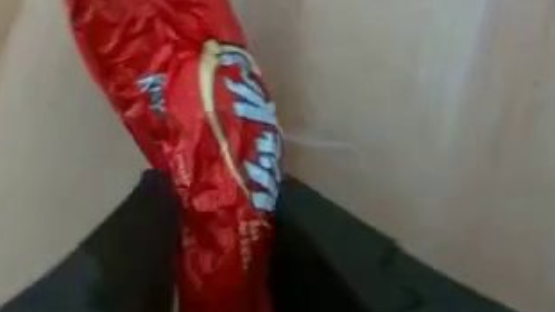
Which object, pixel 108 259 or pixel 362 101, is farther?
pixel 362 101

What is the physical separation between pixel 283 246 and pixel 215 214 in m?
0.01

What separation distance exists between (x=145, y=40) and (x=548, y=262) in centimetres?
9.1

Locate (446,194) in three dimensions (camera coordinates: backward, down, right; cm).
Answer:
(-12.5, 0.7, 3.3)

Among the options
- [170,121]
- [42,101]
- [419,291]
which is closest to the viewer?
[419,291]

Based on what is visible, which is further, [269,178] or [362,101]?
[362,101]

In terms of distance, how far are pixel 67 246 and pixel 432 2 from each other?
89 millimetres

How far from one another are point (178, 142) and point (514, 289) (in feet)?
0.25

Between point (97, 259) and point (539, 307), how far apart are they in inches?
3.74

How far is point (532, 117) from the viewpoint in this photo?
12.6 centimetres

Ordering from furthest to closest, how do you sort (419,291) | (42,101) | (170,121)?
1. (42,101)
2. (170,121)
3. (419,291)

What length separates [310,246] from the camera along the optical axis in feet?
0.26

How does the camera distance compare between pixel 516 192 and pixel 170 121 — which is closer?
pixel 170 121

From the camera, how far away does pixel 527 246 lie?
128 millimetres

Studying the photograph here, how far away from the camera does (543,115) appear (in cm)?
12.7

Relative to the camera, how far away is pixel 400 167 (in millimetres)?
123

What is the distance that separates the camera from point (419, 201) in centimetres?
12.4

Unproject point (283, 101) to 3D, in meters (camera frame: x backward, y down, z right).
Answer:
(-0.119, -0.011, 0.001)

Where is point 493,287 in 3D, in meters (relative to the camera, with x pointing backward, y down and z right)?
(-0.127, 0.025, 0.041)

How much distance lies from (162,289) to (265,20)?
6.8cm

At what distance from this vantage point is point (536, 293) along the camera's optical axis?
12.9cm

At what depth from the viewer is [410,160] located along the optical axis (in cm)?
12.3

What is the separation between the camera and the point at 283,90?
119mm
